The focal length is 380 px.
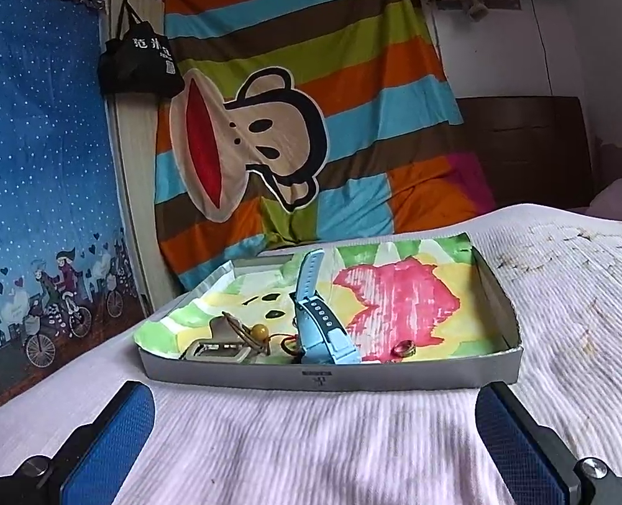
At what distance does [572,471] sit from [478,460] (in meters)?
0.150

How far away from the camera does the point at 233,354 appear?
31.7cm

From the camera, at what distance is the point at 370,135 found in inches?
58.89

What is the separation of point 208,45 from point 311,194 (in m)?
0.909

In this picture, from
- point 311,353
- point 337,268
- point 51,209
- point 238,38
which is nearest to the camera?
point 311,353

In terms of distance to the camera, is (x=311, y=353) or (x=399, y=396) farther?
(x=311, y=353)

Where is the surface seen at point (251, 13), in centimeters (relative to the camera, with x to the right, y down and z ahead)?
(-28.3, -114.8, 155.8)

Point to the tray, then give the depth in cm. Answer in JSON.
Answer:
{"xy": [326, 375], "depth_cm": 28.6}

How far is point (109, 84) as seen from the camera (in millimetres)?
1144

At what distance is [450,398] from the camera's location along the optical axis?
24.9 cm

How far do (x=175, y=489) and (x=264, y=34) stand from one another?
1.820 m

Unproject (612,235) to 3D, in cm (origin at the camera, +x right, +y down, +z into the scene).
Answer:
(40.2, -3.0, 39.2)

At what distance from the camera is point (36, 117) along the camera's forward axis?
2.783ft

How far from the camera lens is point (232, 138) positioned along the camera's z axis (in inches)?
59.45

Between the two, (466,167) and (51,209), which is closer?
(51,209)

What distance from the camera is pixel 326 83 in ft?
5.186

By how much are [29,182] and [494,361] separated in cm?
112.9

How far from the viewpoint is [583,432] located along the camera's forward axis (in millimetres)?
167
